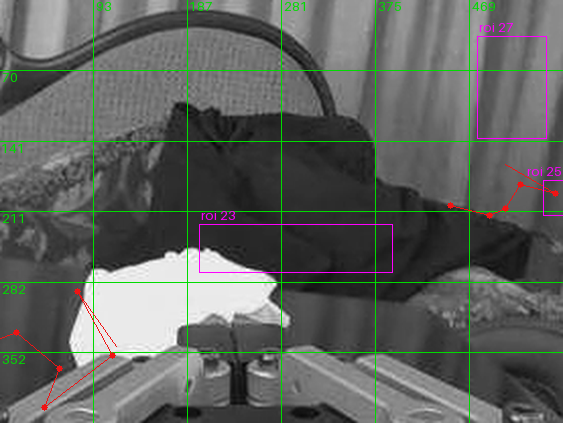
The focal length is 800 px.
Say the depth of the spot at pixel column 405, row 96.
Its depth is about 2.46 m.

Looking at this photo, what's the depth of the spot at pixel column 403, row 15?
It's 2.39 m away.

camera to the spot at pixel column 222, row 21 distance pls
It's 1.74 m away.

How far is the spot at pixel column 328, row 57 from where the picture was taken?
Approximately 2.34 m.

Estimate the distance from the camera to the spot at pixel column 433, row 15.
Approximately 2.43 m.

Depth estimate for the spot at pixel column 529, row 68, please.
I'd say 2.54 m.

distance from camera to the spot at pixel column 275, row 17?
About 2.30 m.

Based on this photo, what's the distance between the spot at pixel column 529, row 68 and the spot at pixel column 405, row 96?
Around 0.41 m, point to point.

